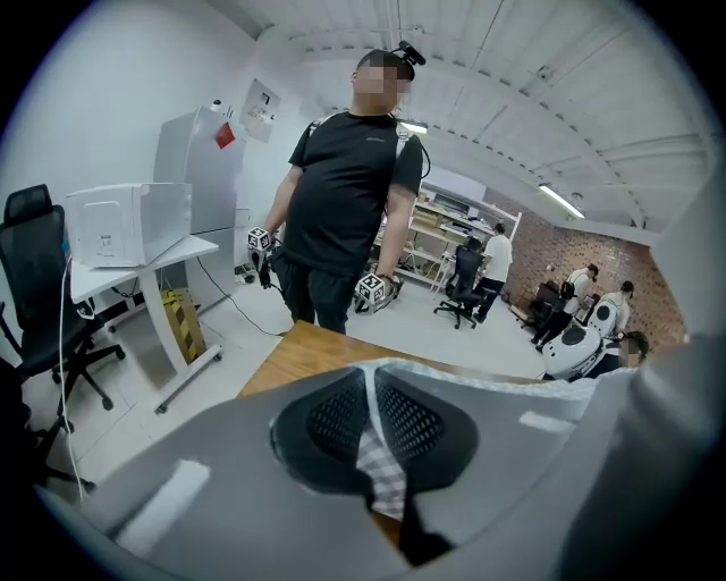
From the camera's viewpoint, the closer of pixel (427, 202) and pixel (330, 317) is pixel (330, 317).
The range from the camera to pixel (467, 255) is one hundred ninety-eight centimetres.
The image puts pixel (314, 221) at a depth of fifty-nine centimetres.
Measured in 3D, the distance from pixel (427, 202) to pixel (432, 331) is two hundred twenty-eight centimetres.
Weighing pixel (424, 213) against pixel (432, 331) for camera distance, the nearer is pixel (432, 331).
